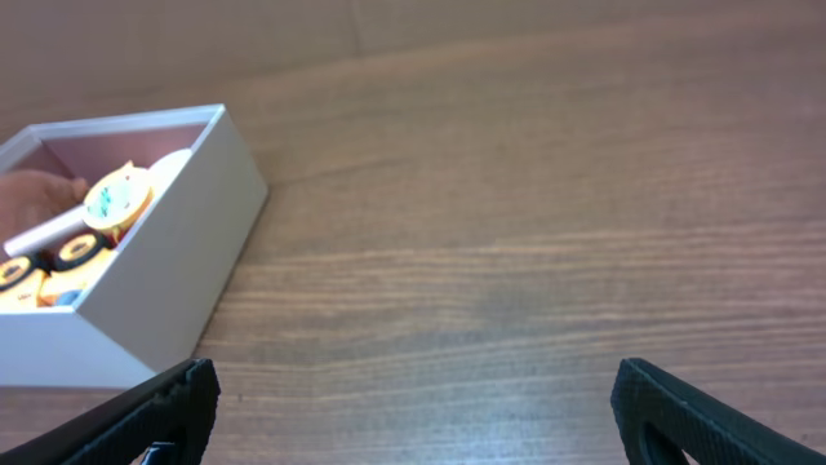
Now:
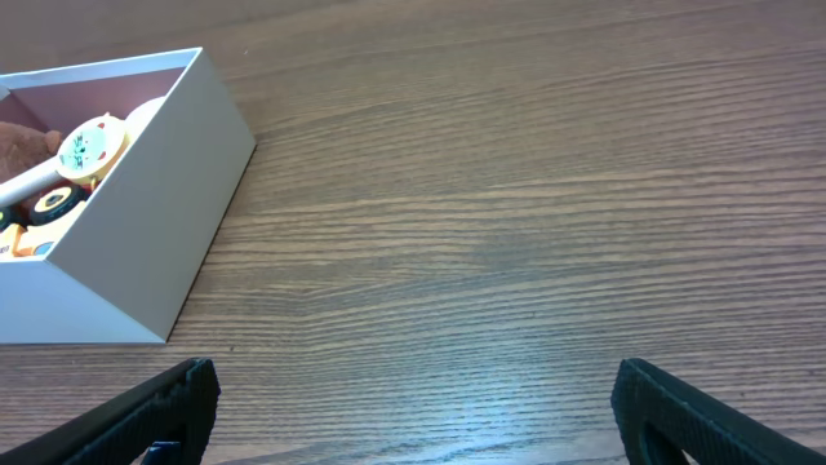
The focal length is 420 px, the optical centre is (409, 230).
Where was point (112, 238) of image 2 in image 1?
[134, 288]
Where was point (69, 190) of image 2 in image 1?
[93, 238]
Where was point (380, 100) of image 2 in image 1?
[388, 153]
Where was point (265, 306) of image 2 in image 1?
[274, 355]
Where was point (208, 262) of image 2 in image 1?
[220, 309]
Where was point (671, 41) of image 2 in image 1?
[663, 105]
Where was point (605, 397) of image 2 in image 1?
[604, 456]
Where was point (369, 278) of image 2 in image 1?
[375, 329]
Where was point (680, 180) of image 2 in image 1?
[674, 240]
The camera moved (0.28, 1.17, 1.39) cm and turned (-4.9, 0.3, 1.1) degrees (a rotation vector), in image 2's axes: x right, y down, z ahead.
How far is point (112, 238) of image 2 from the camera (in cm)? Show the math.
Match in image 1: (134, 288)
Lens distortion: small
With the camera's turn undone = (134, 288) rotated by (4.9, -0.3, -1.1) degrees = (134, 257)
Parallax in x = 134 − 112 = 22 px
Pixels from centre = 134 − 409 = -275 px
Depth = (focal length × move right − pixels from centre × move ahead) / parallax = (420 × 0.28 − (-275) × 1.39) / 22 = (117.6 − (-382.25)) / 22 = 499.85 / 22 = 22.7 cm
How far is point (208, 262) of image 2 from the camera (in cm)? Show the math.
Match in image 1: (220, 309)
Lens distortion: small
With the camera's turn undone = (220, 309) rotated by (4.9, -0.3, -1.1) degrees = (221, 276)
Parallax in y = 276 − 262 = 14 px
Pixels from centre = 276 − 230 = 46 px
Depth = (focal length × move down − pixels from centre × move ahead) / parallax = (420 × 1.17 − 46 × 1.39) / 14 = (491.4 − 63.94) / 14 = 427.46 / 14 = 30.5 cm
